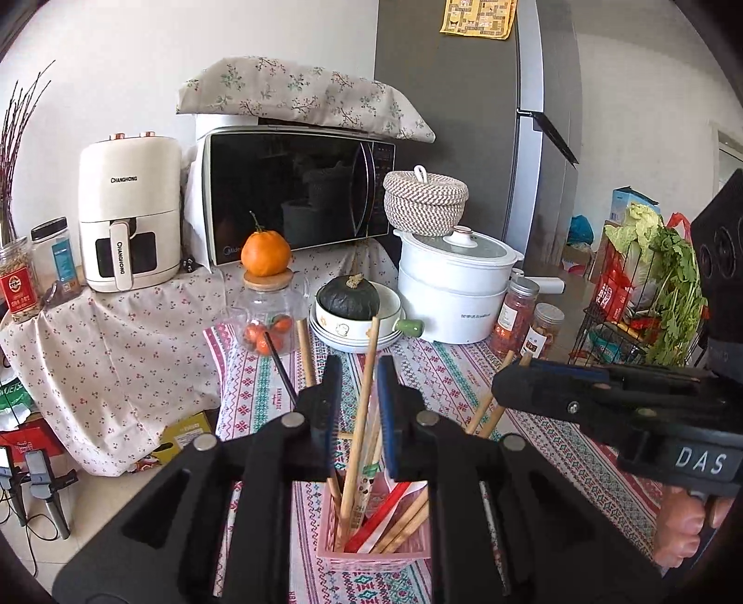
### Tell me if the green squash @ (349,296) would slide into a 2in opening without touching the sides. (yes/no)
No

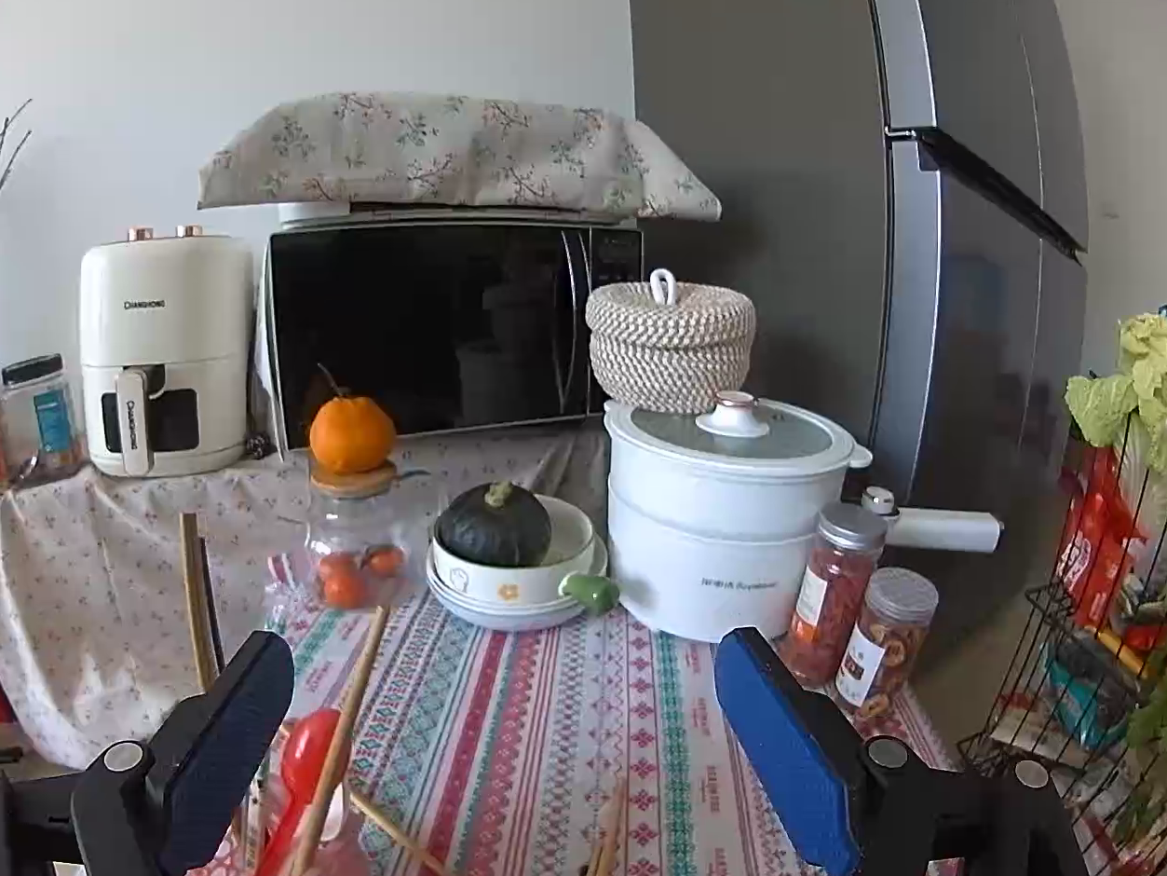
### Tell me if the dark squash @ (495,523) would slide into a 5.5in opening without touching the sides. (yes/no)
Yes

